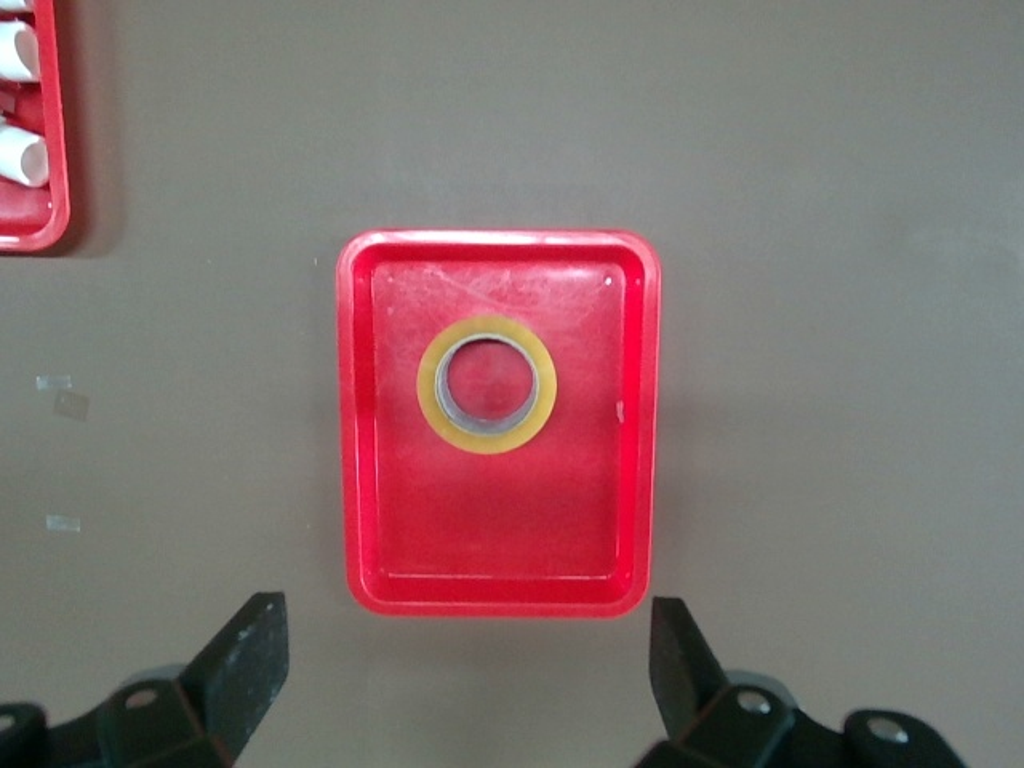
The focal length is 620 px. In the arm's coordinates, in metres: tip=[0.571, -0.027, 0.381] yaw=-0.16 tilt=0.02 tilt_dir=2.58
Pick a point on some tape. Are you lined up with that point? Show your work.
Tape: pixel (477, 436)
Spot straight below the gripper: (508, 406)
Offset right in the picture ≈ -0.024 m
Offset up in the picture ≈ -0.017 m
Picture right, in the arm's axes = (cos(yaw), sin(yaw)) = (cos(-0.16), sin(-0.16)) = (0.987, -0.159)
Picture up, in the arm's axes = (-sin(yaw), cos(yaw)) = (0.159, 0.987)
Move = offset right * picture right + offset up * picture up = -0.024 * (0.987, -0.159) + (-0.017) * (0.159, 0.987) = (-0.026, -0.013) m
New position = tip + move = (0.571, -0.027) + (-0.026, -0.013) = (0.545, -0.040) m
Length of the move = sqrt((-0.026)^2 + (-0.013)^2) = 0.029 m
Lined up (within 0.02 m)? 0.029 >= 0.02, so no
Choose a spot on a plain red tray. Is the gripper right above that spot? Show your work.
Plain red tray: pixel (535, 528)
Spot straight below the gripper: (508, 406)
Offset right in the picture ≈ 0.023 m
Offset up in the picture ≈ -0.113 m
Picture right, in the arm's axes = (cos(yaw), sin(yaw)) = (cos(-0.16), sin(-0.16)) = (0.987, -0.159)
Picture up, in the arm's axes = (-sin(yaw), cos(yaw)) = (0.159, 0.987)
Move = offset right * picture right + offset up * picture up = 0.023 * (0.987, -0.159) + (-0.113) * (0.159, 0.987) = (0.005, -0.115) m
New position = tip + move = (0.571, -0.027) + (0.005, -0.115) = (0.576, -0.142) m
Length of the move = sqrt(0.005^2 + (-0.115)^2) = 0.115 m
Lined up (within 0.02 m)? 0.115 >= 0.02, so no
